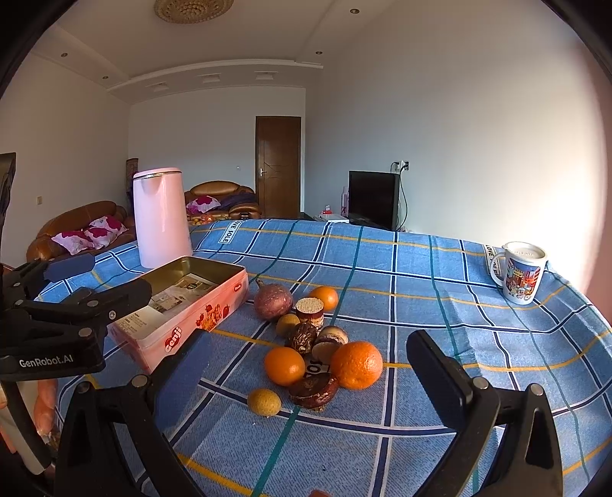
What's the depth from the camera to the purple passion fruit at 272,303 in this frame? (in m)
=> 0.272 metres.
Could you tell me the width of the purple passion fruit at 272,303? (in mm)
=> I'd say 48 millimetres.
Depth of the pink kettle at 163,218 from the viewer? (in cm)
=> 42.3 centimetres from the camera.
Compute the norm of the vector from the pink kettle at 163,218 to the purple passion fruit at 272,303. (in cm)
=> About 33.8 centimetres.
